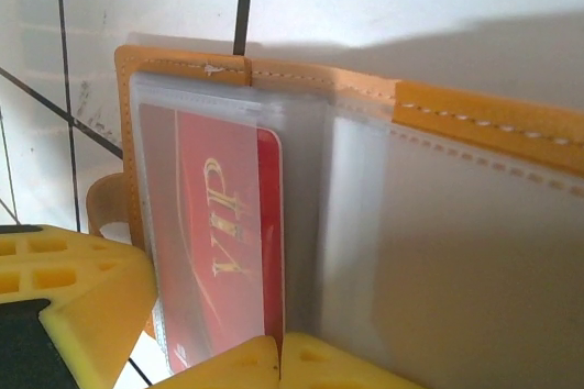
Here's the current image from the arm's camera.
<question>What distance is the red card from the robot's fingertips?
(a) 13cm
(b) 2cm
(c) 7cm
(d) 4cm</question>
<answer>(d) 4cm</answer>
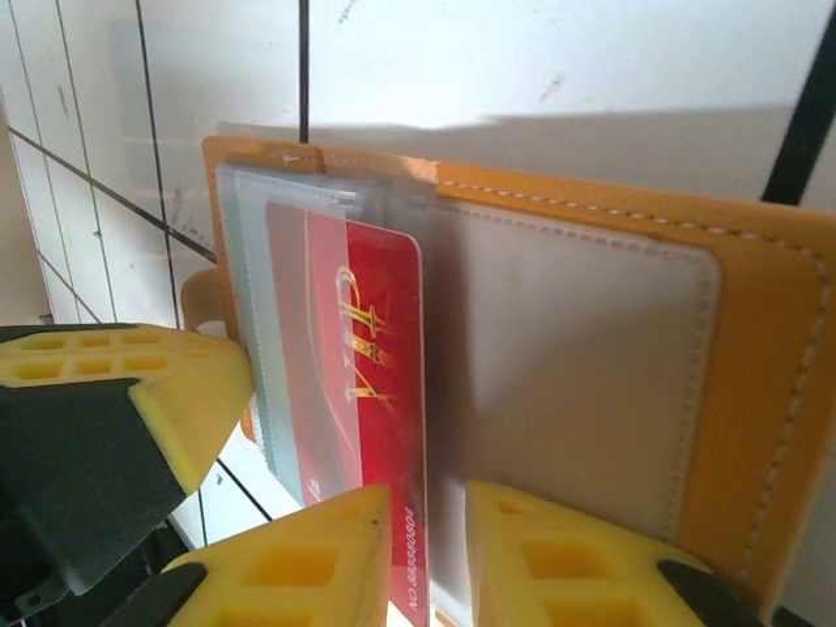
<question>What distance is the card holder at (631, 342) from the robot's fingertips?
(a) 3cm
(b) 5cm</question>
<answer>(b) 5cm</answer>
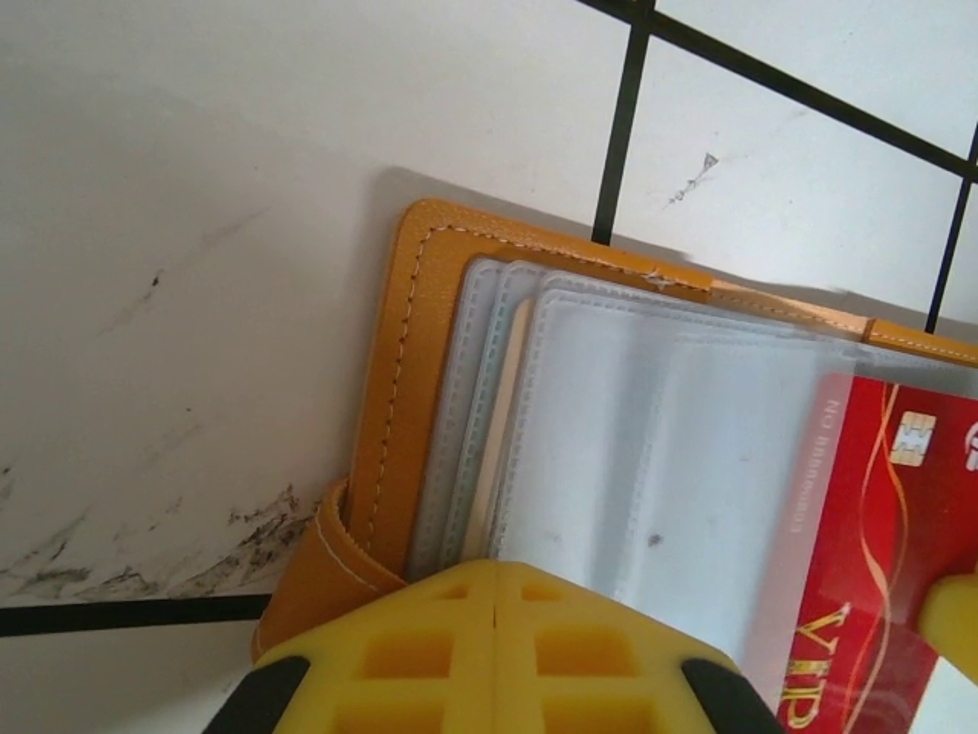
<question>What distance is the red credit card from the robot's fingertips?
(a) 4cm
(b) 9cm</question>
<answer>(b) 9cm</answer>
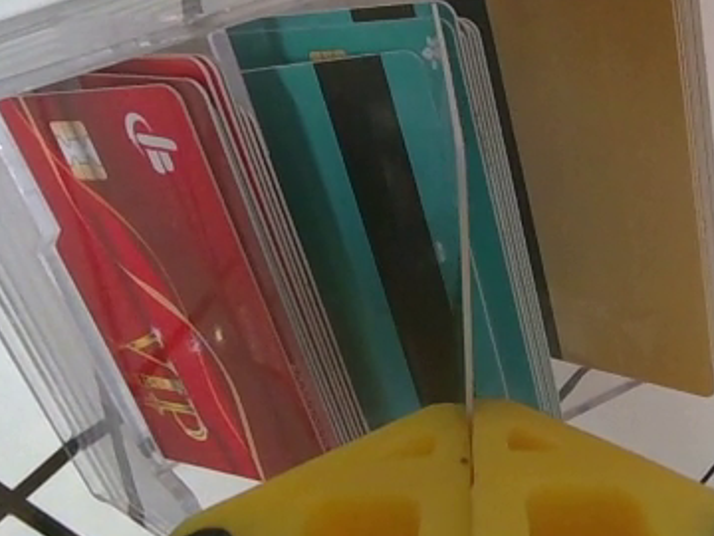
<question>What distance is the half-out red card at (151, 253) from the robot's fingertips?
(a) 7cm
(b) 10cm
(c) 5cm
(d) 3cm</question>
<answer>(a) 7cm</answer>
